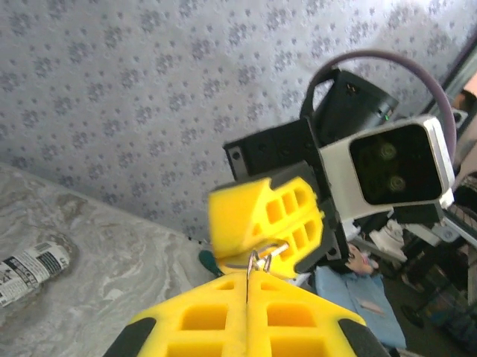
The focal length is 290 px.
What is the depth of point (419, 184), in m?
0.149
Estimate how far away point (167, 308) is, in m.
0.067
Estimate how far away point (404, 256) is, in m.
1.309
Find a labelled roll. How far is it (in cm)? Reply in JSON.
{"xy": [33, 262], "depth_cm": 45.7}
